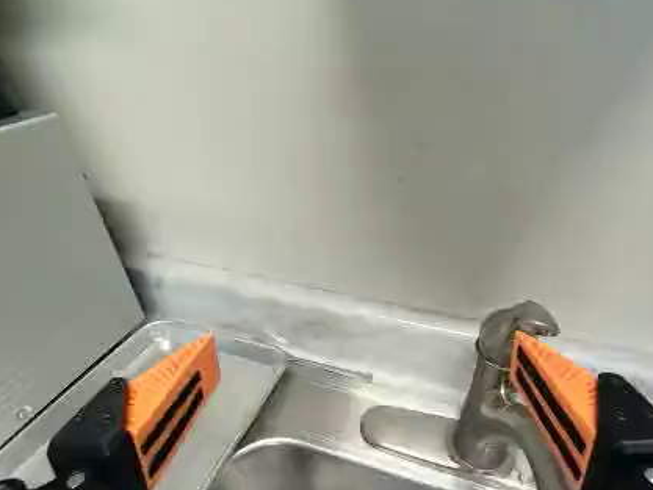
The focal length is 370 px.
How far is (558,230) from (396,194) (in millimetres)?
161

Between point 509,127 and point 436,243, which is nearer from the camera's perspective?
point 509,127

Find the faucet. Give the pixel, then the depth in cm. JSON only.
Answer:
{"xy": [481, 415], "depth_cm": 31.7}

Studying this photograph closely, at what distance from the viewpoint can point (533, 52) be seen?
27.9 centimetres

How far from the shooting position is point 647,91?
26.0cm

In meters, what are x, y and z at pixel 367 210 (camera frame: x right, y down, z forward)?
(0.046, -0.038, 0.406)

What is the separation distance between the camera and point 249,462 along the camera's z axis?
410 mm

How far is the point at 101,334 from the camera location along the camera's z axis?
1.656ft

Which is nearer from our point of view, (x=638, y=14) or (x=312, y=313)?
(x=638, y=14)

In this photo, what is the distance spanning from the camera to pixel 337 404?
44.7cm

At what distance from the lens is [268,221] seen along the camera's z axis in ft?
1.534

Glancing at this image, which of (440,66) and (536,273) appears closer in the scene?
(440,66)

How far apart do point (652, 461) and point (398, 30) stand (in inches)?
12.82

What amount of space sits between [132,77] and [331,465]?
48.2 centimetres

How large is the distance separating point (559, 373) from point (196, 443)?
41.1 cm

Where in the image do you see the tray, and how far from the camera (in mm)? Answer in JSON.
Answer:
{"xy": [230, 407], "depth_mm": 455}

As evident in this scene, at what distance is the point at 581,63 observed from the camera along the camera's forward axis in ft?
0.884

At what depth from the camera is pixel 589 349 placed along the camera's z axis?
374 millimetres

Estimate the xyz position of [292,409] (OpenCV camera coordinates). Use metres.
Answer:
(-0.041, 0.199, 0.448)
